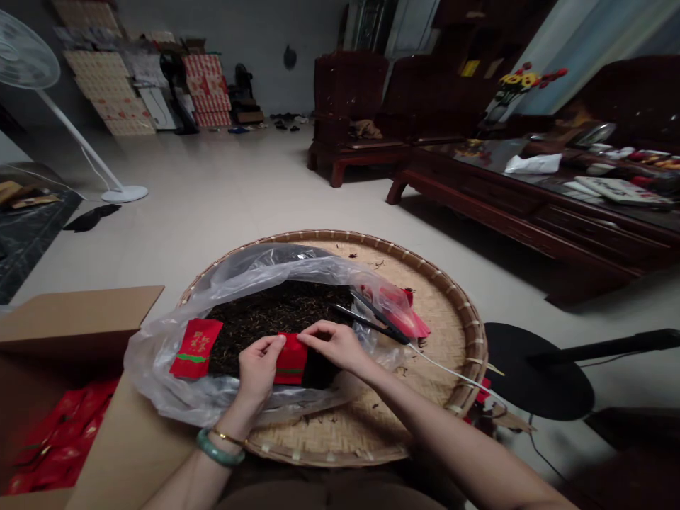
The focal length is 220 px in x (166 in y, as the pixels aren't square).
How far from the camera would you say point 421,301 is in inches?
25.09

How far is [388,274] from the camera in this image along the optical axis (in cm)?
70.3

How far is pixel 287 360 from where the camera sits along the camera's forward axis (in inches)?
13.72

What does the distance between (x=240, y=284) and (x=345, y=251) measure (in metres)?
0.426

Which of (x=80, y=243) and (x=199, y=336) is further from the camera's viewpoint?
(x=80, y=243)

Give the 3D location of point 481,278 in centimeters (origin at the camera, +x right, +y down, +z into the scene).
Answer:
(74.4, 16.8, 136.8)

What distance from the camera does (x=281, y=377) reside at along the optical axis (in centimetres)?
37.4

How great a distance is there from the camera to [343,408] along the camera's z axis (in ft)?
1.381

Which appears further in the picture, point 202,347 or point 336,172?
point 336,172

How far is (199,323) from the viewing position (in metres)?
0.385

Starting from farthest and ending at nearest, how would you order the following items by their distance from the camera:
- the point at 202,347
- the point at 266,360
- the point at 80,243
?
1. the point at 80,243
2. the point at 202,347
3. the point at 266,360

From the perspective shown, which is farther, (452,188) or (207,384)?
(452,188)

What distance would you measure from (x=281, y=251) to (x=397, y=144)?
6.558 ft

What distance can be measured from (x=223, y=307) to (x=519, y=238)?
1441 mm

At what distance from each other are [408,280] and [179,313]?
1.928ft

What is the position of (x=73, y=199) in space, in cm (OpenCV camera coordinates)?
(-201.1, -56.5, 131.2)

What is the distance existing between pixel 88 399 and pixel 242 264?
2.564ft

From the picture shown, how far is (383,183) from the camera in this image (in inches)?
84.72

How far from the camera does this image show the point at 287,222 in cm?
157.3

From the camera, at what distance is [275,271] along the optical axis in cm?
42.2

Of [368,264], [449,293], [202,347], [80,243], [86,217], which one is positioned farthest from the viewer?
[86,217]

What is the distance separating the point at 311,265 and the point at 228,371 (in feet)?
0.978

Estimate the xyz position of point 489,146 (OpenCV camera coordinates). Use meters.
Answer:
(1.574, -1.563, 2.752)
